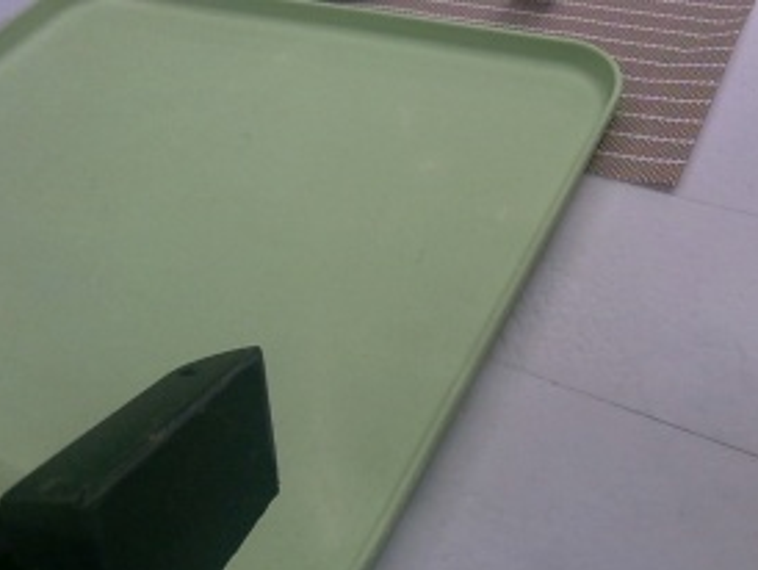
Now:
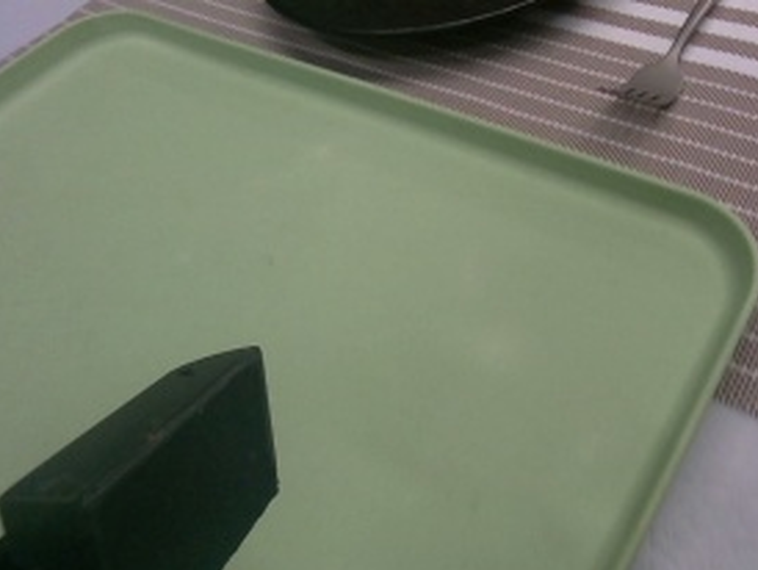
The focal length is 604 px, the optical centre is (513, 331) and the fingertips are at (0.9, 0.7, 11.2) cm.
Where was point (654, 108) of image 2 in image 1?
out of view
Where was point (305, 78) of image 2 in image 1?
[262, 7]
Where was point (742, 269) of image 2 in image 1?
[607, 85]
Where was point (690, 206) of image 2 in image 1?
[569, 51]
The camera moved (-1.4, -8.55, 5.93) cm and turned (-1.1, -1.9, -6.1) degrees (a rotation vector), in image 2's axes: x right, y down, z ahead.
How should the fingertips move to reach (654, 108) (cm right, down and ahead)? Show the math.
Match in image 1: out of view, so can't triangulate
Depth: about 25.5 cm
Right of the camera = (x - centre x) * depth / focal length = (654 - 513) * 25.5 / 604 = 6.0 cm
Down from the camera = (y - centre y) * depth / focal length = (108 - 331) * 25.5 / 604 = -9.4 cm
Offset = (right, down, depth) - fingertips = (6.0, -9.4, 25.5) - (0.9, 0.7, 11.2) = (5.1, -10.1, 14.3) cm
Is that point where the fingertips would close? no
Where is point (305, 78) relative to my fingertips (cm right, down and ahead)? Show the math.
Match in image 1: (262, 7)
Lens distortion: small
Corrected for the turn = (262, 7) rotated by (1.1, 1.9, 6.1) degrees = (319, -28)
Disparity in y = -28 - 78 = -106 px
Pixels from centre = -28 - 331 = -359 px
Depth = (focal length * move down - pixels from centre * move ahead) / disparity = (604 * (-8.55) - (-359) * 5.93) / (-106) = (-5164.2 - (-2128.87)) / (-106) = -3035.33 / (-106) = 28.6 cm
Right of the camera = (x - centre x) * depth / focal length = (305 - 513) * 28.6 / 604 = -9.8 cm
Down from the camera = (y - centre y) * depth / focal length = (78 - 331) * 28.6 / 604 = -12.0 cm
Offset = (right, down, depth) - fingertips = (-9.8, -12.0, 28.6) - (0.9, 0.7, 11.2) = (-10.7, -12.7, 17.4) cm
Is that point where the fingertips would close? no
